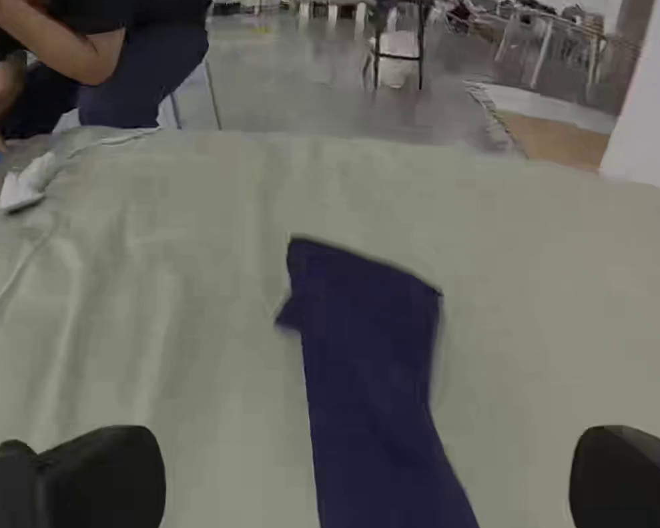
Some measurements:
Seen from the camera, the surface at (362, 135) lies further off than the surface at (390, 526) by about 164.6 cm.
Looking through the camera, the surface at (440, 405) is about 25.0 cm away.
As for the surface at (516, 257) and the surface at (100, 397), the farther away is the surface at (516, 257).
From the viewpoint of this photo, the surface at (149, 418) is 23.2 cm away.
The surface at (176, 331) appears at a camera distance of 29.0 cm.
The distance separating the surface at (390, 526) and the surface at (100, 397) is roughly 21.6 cm.
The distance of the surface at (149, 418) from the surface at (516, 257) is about 37.3 cm.
